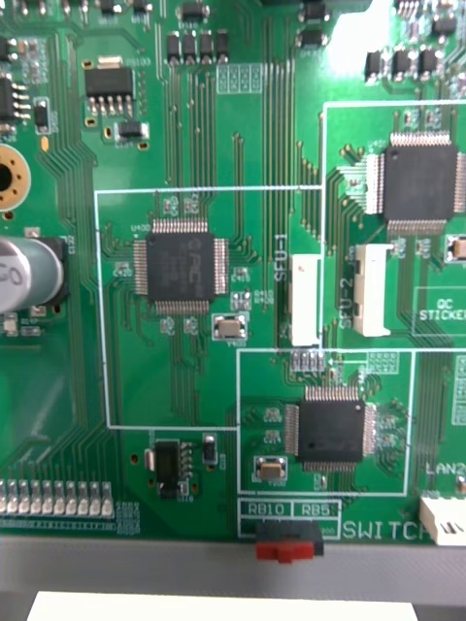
* **real distance the point at [196, 353] to the point at [365, 585]:** 4.8 cm.
* **the point at [196, 353] depth from viewpoint:** 5.8 cm.
* **the point at [55, 104] depth (from camera):** 5.4 cm.
* **the point at [152, 445] distance to camera:** 6.1 cm.
* **straight-line distance the point at [55, 104] to the point at [152, 445]:** 5.3 cm.
* **the point at [72, 549] to the point at [237, 510] straight line:** 2.9 cm.
* **the point at [365, 585] depth:** 6.2 cm.
